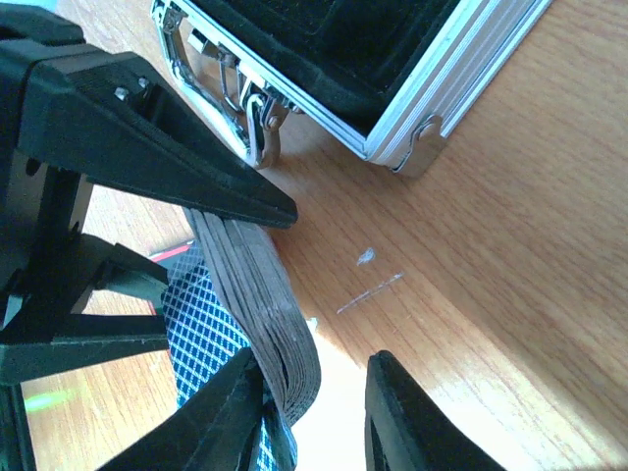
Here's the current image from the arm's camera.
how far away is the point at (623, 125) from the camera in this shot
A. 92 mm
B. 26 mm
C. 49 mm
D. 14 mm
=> A.
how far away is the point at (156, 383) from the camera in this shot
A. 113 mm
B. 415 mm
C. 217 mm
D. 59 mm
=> C.
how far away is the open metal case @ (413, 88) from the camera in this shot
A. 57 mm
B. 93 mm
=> B.
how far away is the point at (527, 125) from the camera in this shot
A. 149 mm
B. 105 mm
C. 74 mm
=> B.
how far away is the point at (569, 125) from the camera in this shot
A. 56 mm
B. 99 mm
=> B.
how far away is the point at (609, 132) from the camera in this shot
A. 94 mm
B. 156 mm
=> A.
